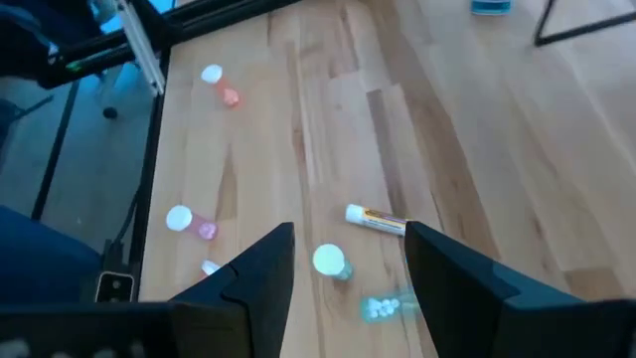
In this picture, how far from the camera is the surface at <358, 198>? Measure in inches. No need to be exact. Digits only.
14
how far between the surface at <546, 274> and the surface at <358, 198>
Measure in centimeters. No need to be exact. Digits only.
18
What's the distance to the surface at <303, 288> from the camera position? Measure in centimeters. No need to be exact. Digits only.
33
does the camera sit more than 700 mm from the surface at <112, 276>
No.
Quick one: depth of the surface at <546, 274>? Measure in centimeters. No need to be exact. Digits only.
28
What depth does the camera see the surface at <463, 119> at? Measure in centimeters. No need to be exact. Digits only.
36
